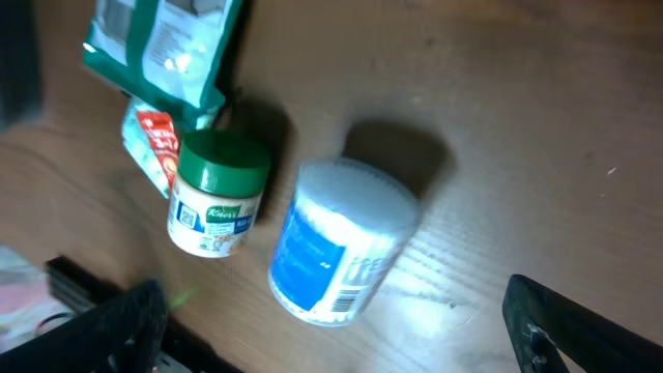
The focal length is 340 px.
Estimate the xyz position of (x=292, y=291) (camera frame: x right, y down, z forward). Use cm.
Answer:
(-2.2, 6.5, 20.4)

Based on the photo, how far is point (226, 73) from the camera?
0.904 feet

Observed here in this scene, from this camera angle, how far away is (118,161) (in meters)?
0.372

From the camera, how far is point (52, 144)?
16.71 inches

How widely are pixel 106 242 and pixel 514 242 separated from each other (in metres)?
0.462

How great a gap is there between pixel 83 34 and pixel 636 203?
47.7 cm

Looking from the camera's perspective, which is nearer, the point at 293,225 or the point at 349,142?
the point at 293,225

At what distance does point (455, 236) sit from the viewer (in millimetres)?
228

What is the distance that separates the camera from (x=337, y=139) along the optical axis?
248 mm

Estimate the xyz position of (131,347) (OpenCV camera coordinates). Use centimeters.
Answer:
(-5.1, 4.2, 8.6)

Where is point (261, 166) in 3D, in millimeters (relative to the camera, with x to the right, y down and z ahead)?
(-48, -13, 242)

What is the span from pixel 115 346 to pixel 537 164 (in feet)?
0.705

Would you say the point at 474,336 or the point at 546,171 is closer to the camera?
the point at 546,171

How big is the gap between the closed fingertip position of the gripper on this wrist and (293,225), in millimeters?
103

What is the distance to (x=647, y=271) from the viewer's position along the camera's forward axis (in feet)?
0.611

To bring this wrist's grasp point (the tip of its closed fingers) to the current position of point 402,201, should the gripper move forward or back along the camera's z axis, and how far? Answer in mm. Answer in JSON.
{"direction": "forward", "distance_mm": 113}

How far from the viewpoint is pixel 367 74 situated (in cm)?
22.5

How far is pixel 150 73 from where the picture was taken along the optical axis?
10.42 inches

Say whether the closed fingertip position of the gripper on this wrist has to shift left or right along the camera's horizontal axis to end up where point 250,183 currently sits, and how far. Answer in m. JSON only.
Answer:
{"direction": "left", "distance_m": 0.055}

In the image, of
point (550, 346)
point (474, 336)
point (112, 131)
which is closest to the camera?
point (550, 346)

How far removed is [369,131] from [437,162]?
0.051m

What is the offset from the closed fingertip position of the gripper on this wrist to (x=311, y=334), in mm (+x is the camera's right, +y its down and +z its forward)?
(-16, 104, 217)

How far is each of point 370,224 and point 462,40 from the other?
0.397 feet

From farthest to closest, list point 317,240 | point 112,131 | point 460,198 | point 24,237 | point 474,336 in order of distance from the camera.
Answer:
point 24,237
point 112,131
point 474,336
point 460,198
point 317,240

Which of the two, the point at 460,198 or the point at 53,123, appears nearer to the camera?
the point at 460,198

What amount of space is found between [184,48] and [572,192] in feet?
0.904

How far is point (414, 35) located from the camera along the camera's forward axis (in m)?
0.207
